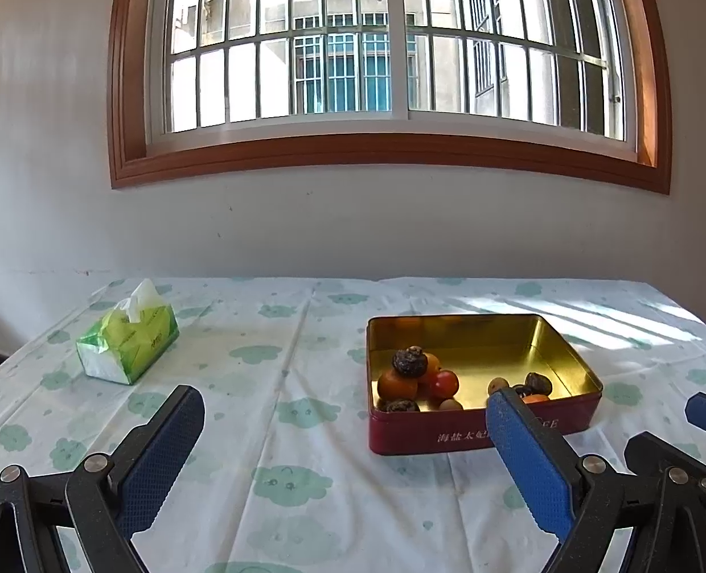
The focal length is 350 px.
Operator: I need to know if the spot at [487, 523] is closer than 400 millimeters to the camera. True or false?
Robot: True
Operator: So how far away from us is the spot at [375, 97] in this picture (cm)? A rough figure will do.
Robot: It's about 86 centimeters away.
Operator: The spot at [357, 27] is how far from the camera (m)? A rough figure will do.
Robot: Approximately 0.78 meters.
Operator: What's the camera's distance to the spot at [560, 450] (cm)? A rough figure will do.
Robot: The spot at [560, 450] sits about 7 centimeters away.
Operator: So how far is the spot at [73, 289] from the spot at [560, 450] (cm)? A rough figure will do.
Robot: Roughly 130 centimeters.
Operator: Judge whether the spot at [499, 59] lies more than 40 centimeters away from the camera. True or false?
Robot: True
